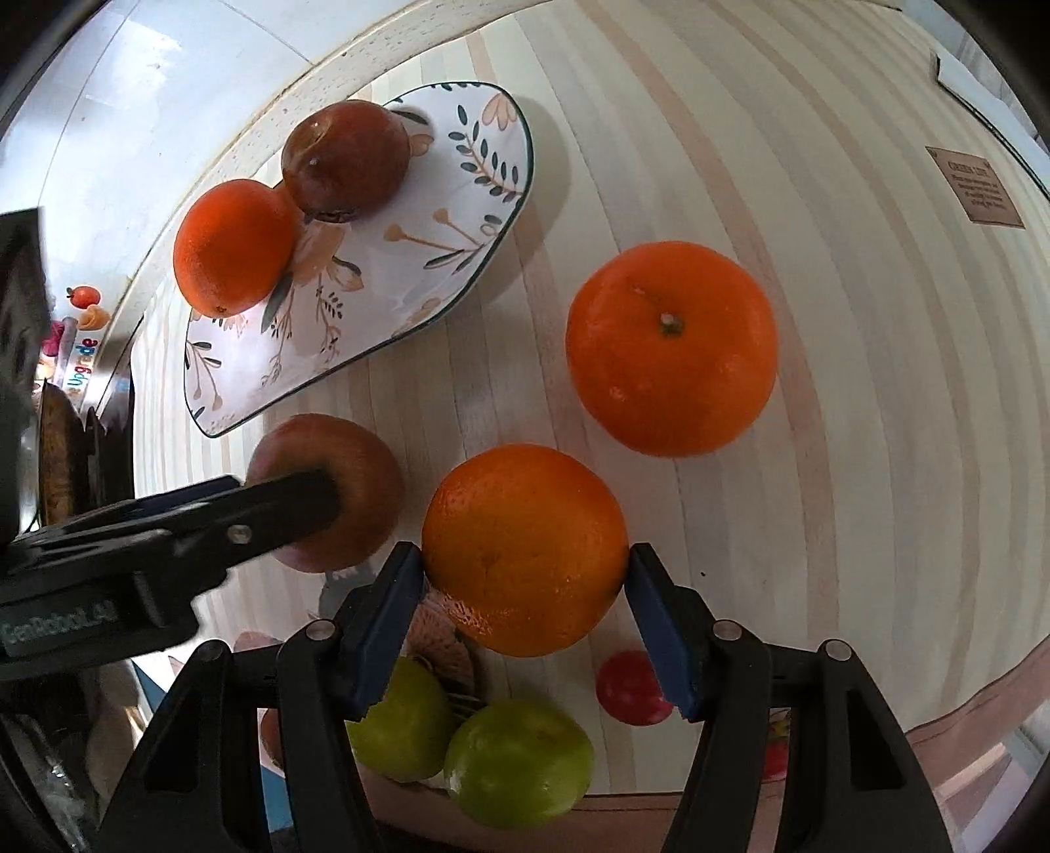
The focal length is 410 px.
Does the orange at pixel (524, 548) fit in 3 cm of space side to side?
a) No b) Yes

a)

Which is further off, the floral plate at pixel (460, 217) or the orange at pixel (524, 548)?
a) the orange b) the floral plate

b)

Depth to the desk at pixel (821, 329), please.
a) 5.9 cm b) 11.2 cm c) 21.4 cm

b)

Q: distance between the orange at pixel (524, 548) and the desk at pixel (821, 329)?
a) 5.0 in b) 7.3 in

a)

